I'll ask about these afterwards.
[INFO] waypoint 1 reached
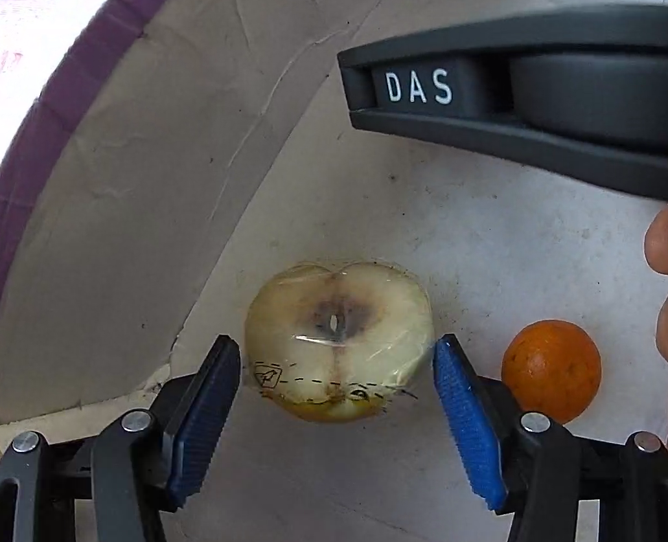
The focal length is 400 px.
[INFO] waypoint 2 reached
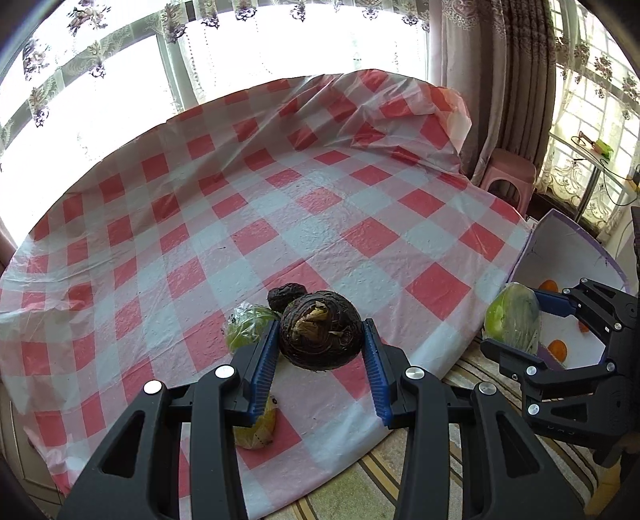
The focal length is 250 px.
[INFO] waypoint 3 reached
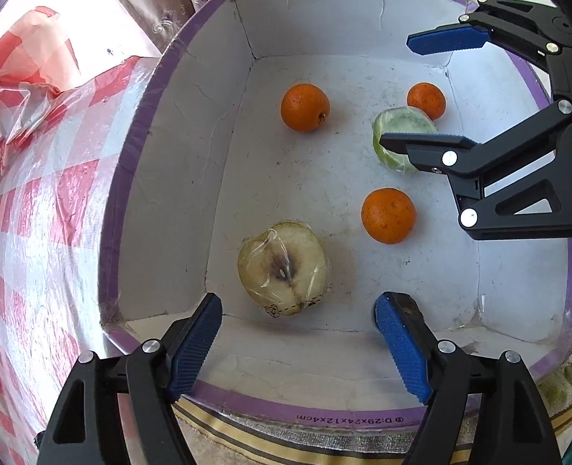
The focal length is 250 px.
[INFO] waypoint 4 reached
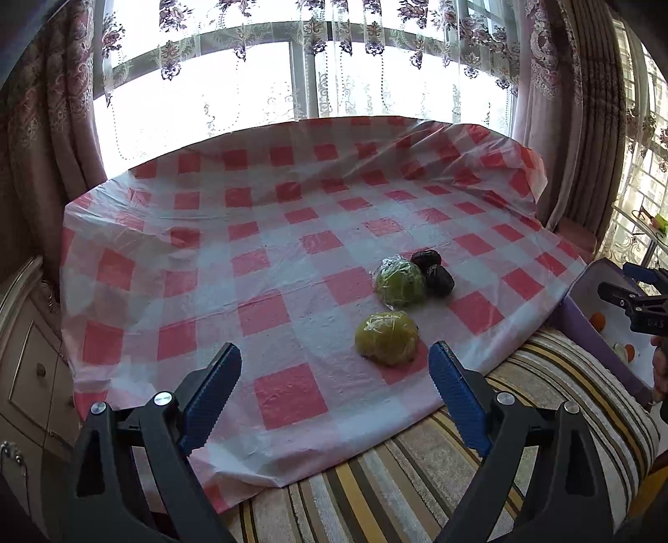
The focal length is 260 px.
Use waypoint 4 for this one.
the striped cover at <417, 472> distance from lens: 0.136 meters.
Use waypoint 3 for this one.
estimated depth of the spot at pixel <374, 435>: 0.062 meters.
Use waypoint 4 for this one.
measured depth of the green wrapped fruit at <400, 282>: 0.277 meters.
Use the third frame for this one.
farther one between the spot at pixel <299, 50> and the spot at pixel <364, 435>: The spot at pixel <299, 50>.
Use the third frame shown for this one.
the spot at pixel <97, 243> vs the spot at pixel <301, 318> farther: The spot at pixel <301, 318>.
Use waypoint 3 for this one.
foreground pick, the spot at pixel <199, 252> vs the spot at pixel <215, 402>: The spot at pixel <215, 402>.
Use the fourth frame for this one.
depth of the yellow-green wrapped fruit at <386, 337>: 0.227 meters.
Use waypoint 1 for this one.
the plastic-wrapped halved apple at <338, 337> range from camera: 0.116 meters.
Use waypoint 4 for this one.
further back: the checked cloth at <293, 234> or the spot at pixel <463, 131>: The spot at pixel <463, 131>.
